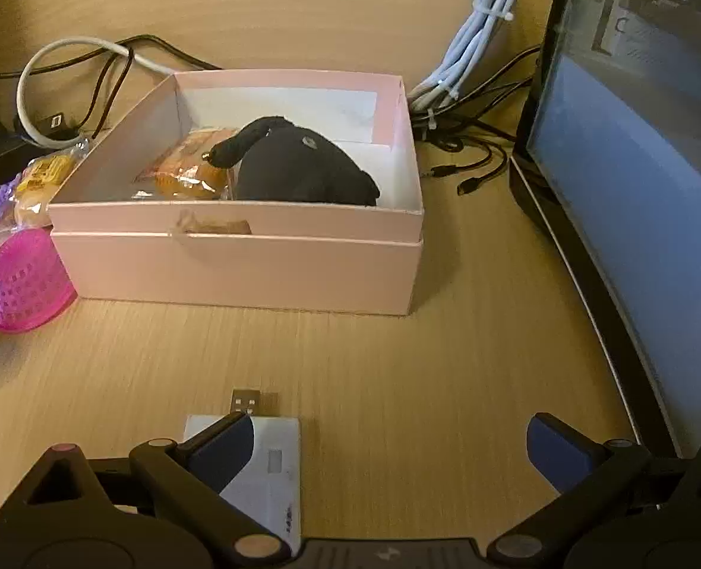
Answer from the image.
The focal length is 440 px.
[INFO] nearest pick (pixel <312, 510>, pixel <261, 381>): pixel <312, 510>
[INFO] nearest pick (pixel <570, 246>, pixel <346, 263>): pixel <346, 263>
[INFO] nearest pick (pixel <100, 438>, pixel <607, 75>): pixel <100, 438>
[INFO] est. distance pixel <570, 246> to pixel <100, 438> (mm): 281
